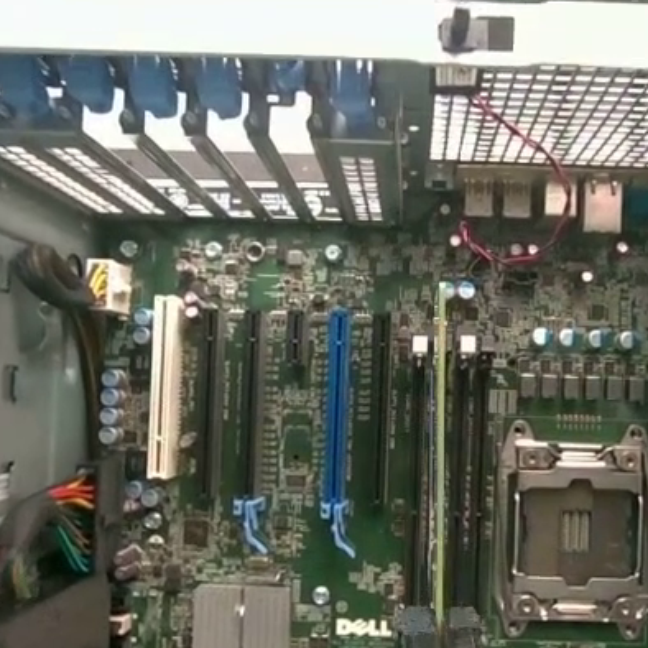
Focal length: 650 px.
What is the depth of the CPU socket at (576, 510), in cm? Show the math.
Real size ≈ 8.4 cm
Edge pixels: (573, 620), (578, 443)
Size in the image = sqrt((578 - 573)^2 + (620 - 443)^2) = 177 px
Distance from the camera = focal length * real size / size in the image = 650 * 8.4 / 177 = 30.8 cm
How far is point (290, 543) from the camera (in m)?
0.312
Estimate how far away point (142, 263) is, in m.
0.317
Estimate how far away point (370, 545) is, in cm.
31.2
